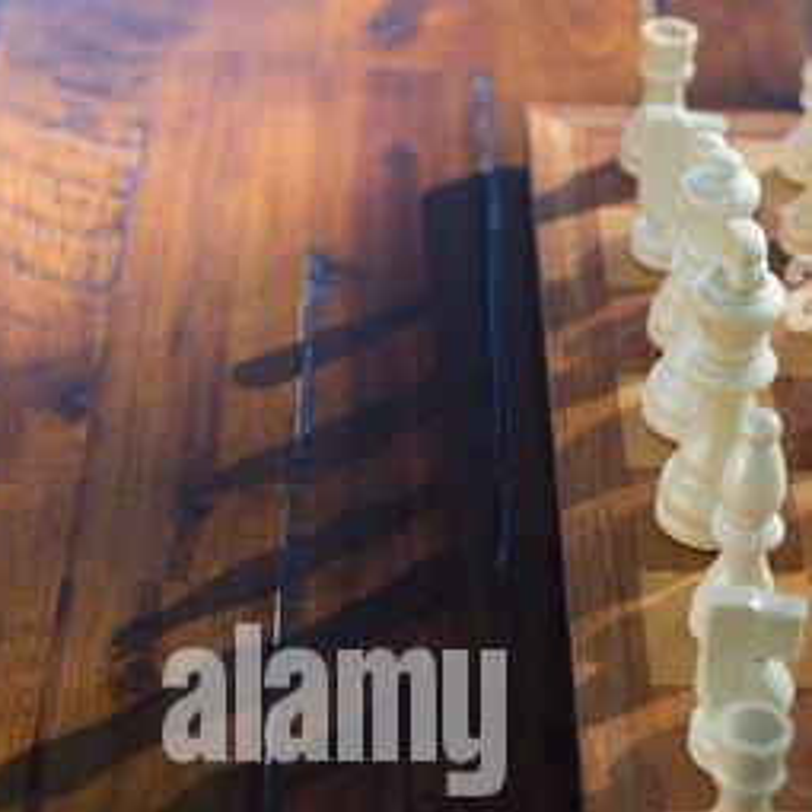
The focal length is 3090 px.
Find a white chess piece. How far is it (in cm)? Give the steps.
Position in the image: (721, 380)
Opposite edges: (683, 542), (756, 224)
Apparent size = √((756 − 683)² + (542 − 224)²) = 326 px
Real size ≈ 7.2 cm
Depth = focal length × real size ÷ apparent size = 3090 × 7.2 ÷ 326 = 68.2 cm
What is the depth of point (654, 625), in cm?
68.1
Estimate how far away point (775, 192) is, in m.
0.818
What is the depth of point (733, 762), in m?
0.598
